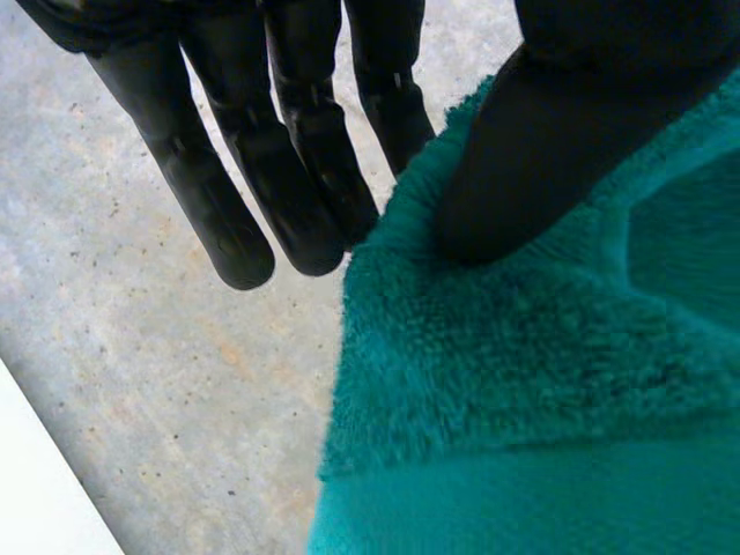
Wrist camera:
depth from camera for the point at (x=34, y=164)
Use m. The depth of the point at (x=34, y=164) is 0.668 m.
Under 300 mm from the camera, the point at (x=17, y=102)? no
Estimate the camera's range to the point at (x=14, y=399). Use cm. Relative to the camera, the point at (x=14, y=399) sits at a depth of 55.6 cm.
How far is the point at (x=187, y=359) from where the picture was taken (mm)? The range from the camera to the point at (x=187, y=359) is 555 mm.
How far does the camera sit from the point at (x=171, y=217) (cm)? In camera coordinates, the point at (x=171, y=217) has a depth of 61.5 cm.
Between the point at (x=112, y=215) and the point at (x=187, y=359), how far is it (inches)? The point at (x=187, y=359) and the point at (x=112, y=215) sit about 9.5 in from each other.
